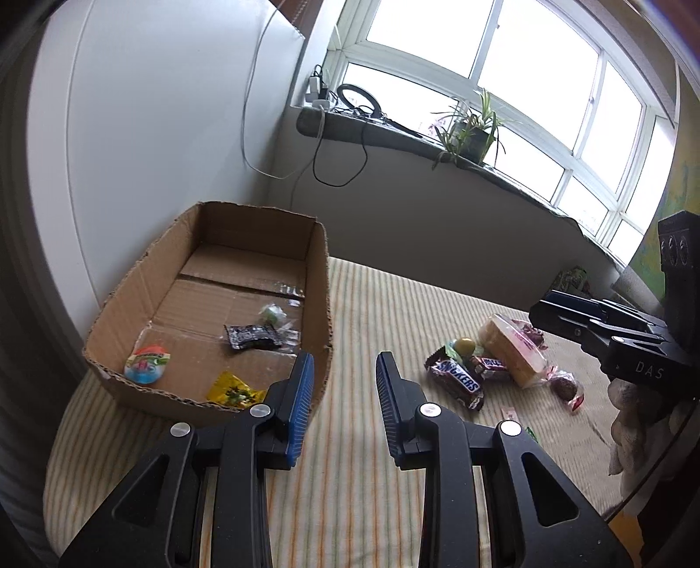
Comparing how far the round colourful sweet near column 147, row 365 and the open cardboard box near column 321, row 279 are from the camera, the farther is the open cardboard box.
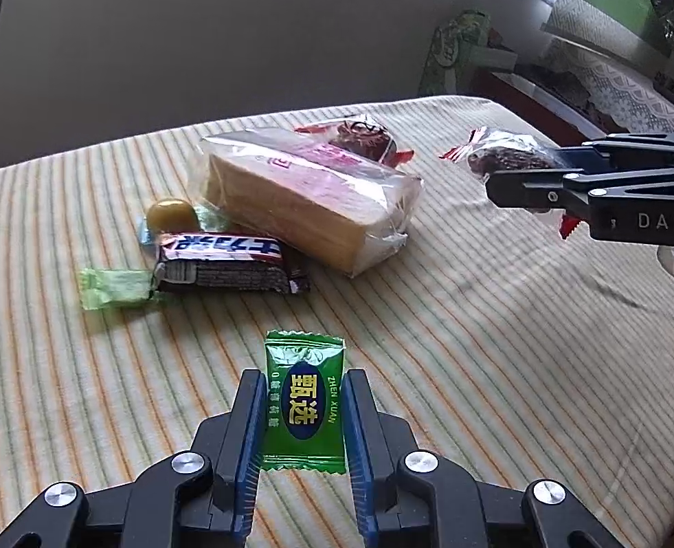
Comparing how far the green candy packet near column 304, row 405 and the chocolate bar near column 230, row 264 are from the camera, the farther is the chocolate bar.
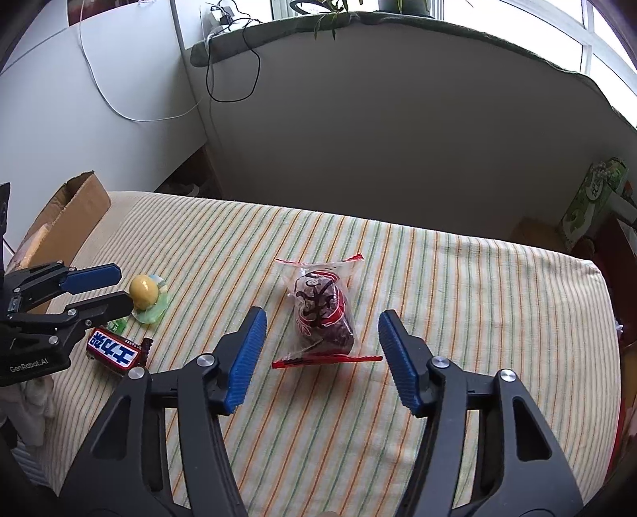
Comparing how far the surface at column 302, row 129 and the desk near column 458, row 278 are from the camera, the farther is the surface at column 302, row 129.
